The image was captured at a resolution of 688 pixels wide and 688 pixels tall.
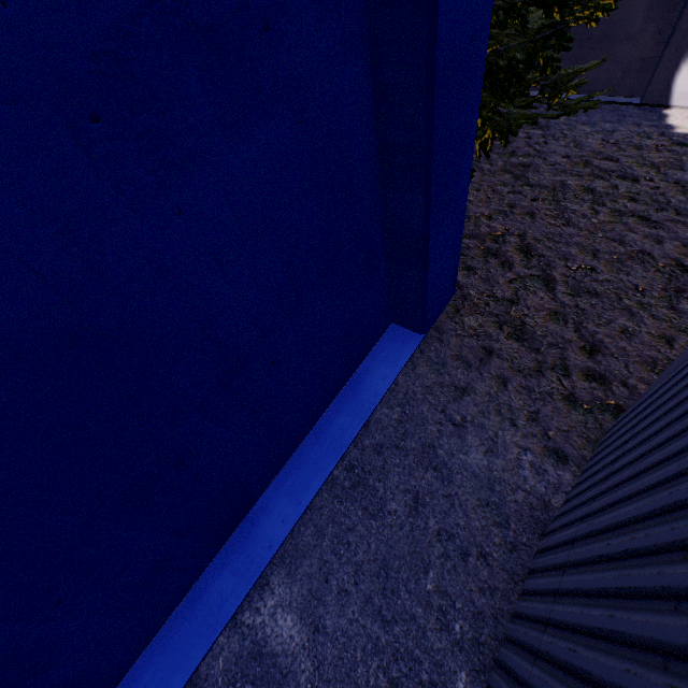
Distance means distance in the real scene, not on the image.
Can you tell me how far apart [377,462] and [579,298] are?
3.55m

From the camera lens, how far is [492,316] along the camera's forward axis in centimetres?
477

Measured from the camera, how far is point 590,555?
2025mm

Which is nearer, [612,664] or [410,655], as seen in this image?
[612,664]

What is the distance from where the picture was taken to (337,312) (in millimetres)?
3557

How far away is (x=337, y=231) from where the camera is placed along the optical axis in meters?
3.00

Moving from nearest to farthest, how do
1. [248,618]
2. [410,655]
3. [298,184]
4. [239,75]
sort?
[239,75] < [298,184] < [410,655] < [248,618]

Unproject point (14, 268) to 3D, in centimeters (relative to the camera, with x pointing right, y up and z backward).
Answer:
(-132, 30, -138)

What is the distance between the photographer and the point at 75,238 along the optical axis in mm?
1501

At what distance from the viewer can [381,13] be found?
2.24 metres

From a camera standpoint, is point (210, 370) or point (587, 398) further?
point (587, 398)

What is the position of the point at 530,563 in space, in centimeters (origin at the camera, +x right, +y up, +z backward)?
(170, -200, -313)

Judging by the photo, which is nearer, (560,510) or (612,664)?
(612,664)

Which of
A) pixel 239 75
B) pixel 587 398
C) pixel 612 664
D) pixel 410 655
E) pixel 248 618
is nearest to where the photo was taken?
pixel 612 664

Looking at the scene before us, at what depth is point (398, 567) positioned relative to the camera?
3289 mm

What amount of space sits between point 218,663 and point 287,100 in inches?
179

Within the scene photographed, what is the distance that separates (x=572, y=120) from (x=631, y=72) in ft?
4.47

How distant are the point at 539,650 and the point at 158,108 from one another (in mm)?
3607

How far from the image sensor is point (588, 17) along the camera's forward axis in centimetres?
557

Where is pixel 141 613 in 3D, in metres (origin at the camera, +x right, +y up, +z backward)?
(-1.73, -2.30, -2.94)

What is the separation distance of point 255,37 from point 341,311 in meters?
2.26

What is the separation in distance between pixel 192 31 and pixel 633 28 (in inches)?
367

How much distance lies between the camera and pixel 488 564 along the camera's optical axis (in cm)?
318
